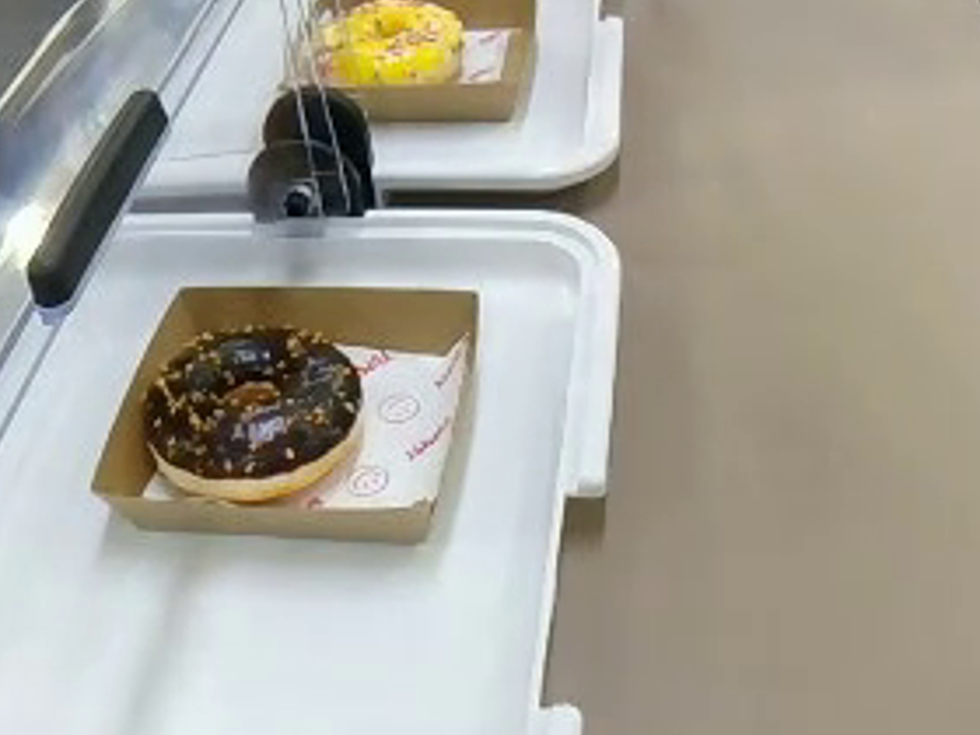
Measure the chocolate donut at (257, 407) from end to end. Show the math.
True span ~ 9.0 cm
Edge pixels: (145, 414), (358, 414)
Apparent span = 358 - 145 = 213 px
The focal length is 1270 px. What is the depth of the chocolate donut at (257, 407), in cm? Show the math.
Distance from the camera = focal length * true span / apparent span = 1270 * 9.0 / 213 = 53.7 cm
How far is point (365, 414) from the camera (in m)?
0.543
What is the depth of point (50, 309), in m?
0.326
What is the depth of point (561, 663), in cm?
45.6
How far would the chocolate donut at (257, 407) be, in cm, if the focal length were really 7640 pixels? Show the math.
Distance from the camera = focal length * true span / apparent span = 7640 * 9.0 / 213 = 322.8 cm
